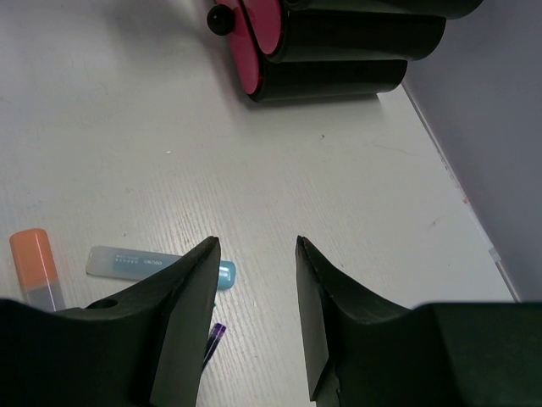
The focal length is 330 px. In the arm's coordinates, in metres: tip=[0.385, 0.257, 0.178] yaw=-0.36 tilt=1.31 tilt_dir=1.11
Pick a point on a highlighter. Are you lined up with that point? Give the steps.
Highlighter: at (30, 248)
Going straight down, the gripper lands at: (200, 295)
Offset right in the image: about -0.131 m
Offset up in the image: about 0.023 m
Image right, in the arm's axes = (cos(yaw), sin(yaw)) = (cos(-0.36), sin(-0.36)) = (0.936, -0.352)
Image up, in the arm's axes = (-sin(yaw), cos(yaw)) = (0.352, 0.936)
Move = offset right * image right + offset up * image up = -0.131 * (0.936, -0.352) + 0.023 * (0.352, 0.936) = (-0.115, 0.068) m
Goal = tip + move = (0.385, 0.257) + (-0.115, 0.068) = (0.270, 0.325) m
Length of the move = sqrt((-0.115)^2 + 0.068^2) = 0.134 m
Lined up (within 0.02 m)? 0.134 >= 0.02, so no
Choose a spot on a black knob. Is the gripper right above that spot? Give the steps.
Black knob: at (221, 17)
Going straight down, the gripper lands at: (200, 295)
Offset right in the image: about -0.013 m, after correcting for the viewing angle (in raw pixels, the point is right of the landing spot)
Offset up in the image: about 0.278 m
Image right, in the arm's axes = (cos(yaw), sin(yaw)) = (cos(-0.36), sin(-0.36)) = (0.936, -0.352)
Image up, in the arm's axes = (-sin(yaw), cos(yaw)) = (0.352, 0.936)
Move = offset right * image right + offset up * image up = -0.013 * (0.936, -0.352) + 0.278 * (0.352, 0.936) = (0.086, 0.265) m
Goal = tip + move = (0.385, 0.257) + (0.086, 0.265) = (0.471, 0.522) m
Length of the move = sqrt(0.086^2 + 0.265^2) = 0.279 m
Lined up (within 0.02 m)? 0.279 >= 0.02, so no
